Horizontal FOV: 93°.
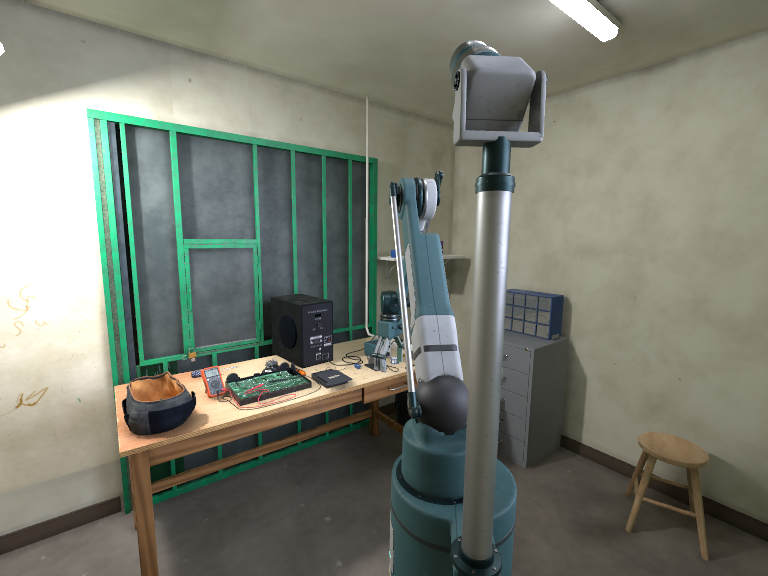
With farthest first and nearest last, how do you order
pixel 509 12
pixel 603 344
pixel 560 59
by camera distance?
1. pixel 603 344
2. pixel 560 59
3. pixel 509 12

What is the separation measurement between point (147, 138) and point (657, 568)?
3.25 metres

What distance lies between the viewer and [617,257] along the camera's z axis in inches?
90.40

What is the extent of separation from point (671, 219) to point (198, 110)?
272.4cm

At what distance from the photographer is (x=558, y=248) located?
2590 millimetres

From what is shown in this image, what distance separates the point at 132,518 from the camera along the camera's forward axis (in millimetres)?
1953

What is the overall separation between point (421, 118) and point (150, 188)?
206.6cm

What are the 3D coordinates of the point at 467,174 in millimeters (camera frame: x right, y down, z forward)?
(729, -991, 3177)

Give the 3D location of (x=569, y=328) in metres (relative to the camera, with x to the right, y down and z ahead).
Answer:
(1.310, 0.286, 2.570)

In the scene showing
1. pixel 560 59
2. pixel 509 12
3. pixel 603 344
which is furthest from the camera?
pixel 603 344

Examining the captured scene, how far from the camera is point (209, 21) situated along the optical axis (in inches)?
66.99

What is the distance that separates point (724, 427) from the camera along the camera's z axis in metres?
1.95

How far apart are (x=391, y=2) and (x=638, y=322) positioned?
2200 mm

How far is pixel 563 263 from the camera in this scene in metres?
2.57

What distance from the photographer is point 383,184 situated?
283.3 centimetres

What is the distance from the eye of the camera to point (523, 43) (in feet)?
6.12

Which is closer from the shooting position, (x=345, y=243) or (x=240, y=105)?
(x=240, y=105)

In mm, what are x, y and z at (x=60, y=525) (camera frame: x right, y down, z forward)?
(-1641, 1205, 1847)

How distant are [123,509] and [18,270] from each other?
54.09 inches

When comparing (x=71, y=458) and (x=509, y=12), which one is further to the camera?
(x=71, y=458)

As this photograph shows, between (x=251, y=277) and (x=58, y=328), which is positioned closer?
(x=58, y=328)

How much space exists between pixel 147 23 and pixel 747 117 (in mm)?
2942

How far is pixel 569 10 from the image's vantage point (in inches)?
58.50
